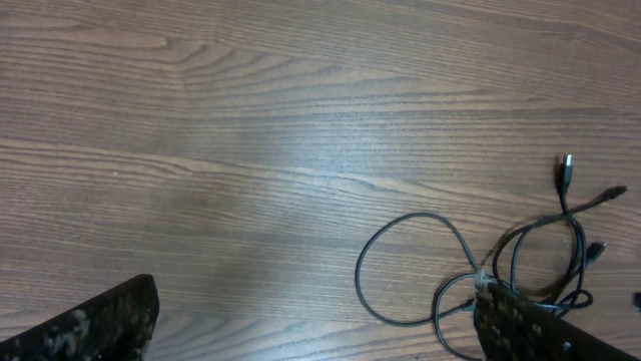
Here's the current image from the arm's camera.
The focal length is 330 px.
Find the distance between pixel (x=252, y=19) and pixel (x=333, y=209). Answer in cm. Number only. 22.3
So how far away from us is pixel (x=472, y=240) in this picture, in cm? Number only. 38.2
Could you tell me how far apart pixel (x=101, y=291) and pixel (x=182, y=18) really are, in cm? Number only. 29.1
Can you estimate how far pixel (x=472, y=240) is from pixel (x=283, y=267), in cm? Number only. 22.2
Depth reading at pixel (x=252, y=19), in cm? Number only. 35.0
